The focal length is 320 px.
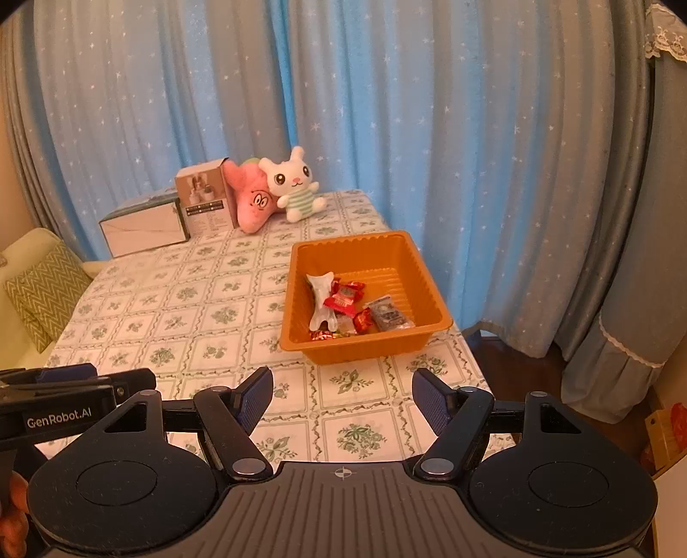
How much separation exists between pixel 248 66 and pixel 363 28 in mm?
355

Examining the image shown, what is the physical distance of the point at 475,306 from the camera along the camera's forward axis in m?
1.29

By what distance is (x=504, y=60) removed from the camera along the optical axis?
67.5 cm

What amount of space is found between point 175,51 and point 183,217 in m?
0.64

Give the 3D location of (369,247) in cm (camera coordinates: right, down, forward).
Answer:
(4.9, -9.0, 58.3)

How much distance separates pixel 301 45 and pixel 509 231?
94.3 centimetres

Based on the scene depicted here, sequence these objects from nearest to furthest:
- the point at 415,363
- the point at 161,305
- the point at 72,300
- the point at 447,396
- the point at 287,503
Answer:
the point at 287,503 < the point at 447,396 < the point at 415,363 < the point at 161,305 < the point at 72,300

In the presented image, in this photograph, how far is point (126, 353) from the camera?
476 mm

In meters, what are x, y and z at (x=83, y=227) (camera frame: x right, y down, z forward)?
(-1.295, -0.349, 1.203)

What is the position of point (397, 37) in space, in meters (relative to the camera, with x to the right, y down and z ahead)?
(0.160, -0.756, 0.700)

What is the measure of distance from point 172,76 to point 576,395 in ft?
6.48

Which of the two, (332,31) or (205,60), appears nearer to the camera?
(332,31)

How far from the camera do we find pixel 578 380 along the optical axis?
3.355 feet

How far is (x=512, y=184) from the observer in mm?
946

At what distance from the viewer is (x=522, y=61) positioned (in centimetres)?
65.9

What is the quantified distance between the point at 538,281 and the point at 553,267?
91 millimetres

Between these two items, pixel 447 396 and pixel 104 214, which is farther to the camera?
pixel 104 214

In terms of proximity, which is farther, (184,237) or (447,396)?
(184,237)

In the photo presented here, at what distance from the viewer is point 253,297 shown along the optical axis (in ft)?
1.88

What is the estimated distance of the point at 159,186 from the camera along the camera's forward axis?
1044mm

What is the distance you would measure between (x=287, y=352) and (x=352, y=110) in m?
0.75

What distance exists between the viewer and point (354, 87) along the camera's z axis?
0.81 meters

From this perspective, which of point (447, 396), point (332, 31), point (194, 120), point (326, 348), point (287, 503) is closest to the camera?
point (287, 503)
